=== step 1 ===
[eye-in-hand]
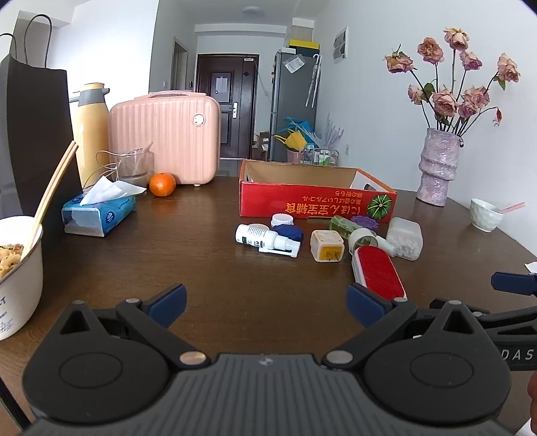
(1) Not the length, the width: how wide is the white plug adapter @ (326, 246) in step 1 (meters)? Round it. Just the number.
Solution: 0.05
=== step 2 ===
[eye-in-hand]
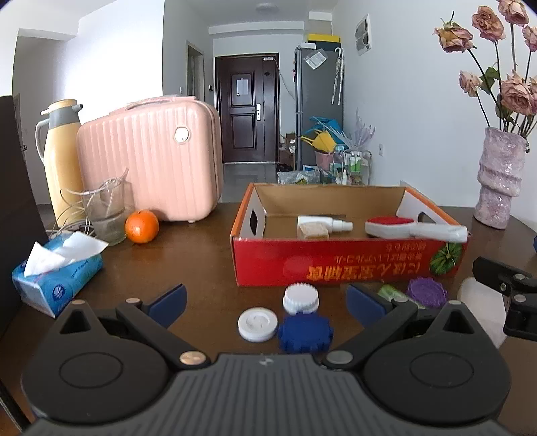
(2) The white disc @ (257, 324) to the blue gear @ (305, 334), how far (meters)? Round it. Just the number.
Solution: 0.05
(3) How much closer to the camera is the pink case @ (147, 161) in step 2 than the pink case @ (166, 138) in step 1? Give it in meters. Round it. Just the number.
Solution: 0.15
